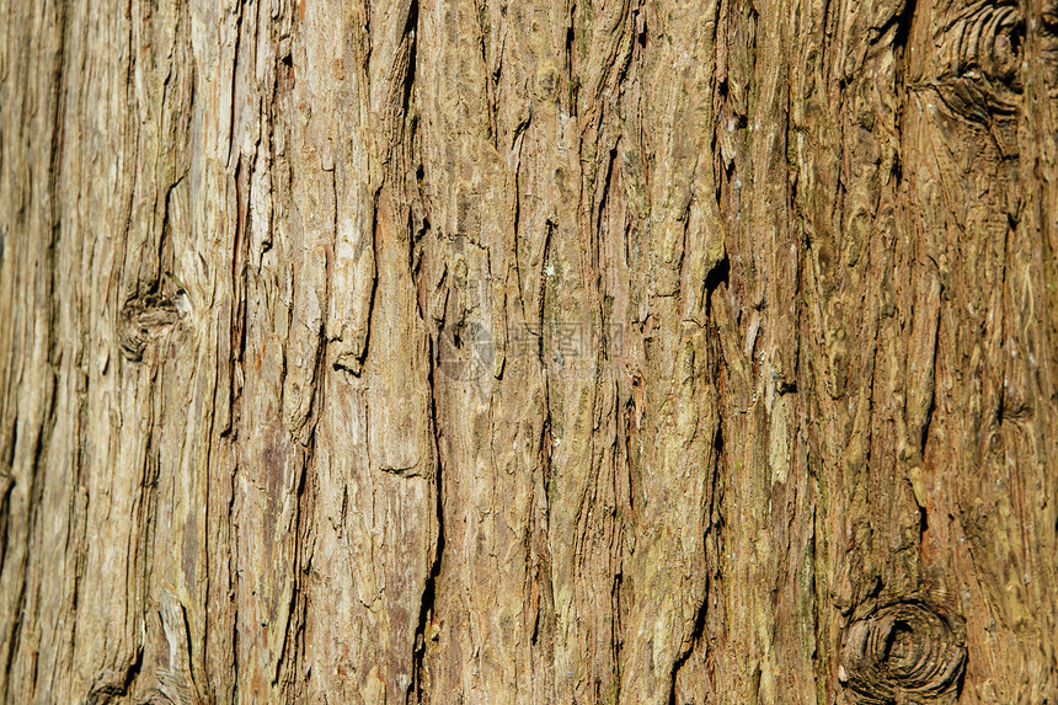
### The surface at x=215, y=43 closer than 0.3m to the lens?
No.

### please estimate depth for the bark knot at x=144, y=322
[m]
0.447m.

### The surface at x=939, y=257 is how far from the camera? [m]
0.400m.

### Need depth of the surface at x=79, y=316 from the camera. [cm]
47.3cm.

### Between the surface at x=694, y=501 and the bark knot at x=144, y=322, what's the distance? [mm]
250mm.

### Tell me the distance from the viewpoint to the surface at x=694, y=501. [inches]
15.8in.

